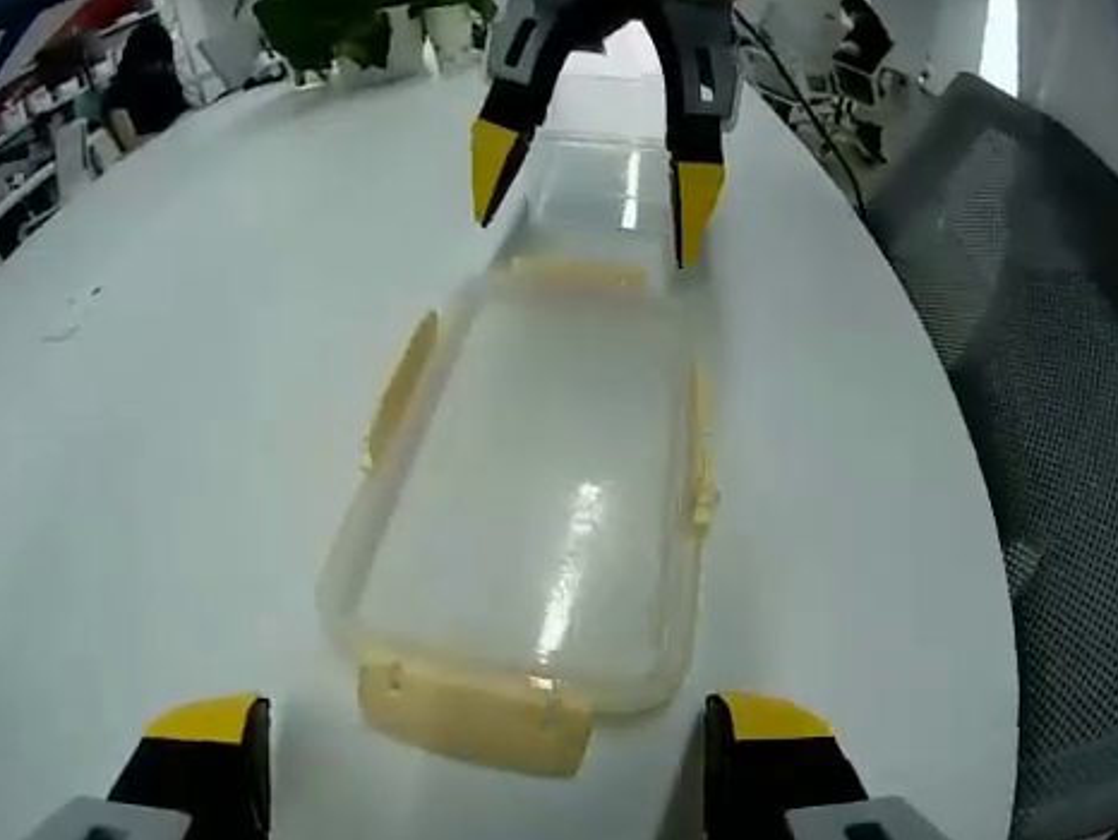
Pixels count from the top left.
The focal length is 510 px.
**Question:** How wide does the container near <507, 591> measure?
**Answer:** about 11.5 cm

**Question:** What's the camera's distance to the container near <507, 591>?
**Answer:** about 14.7 cm

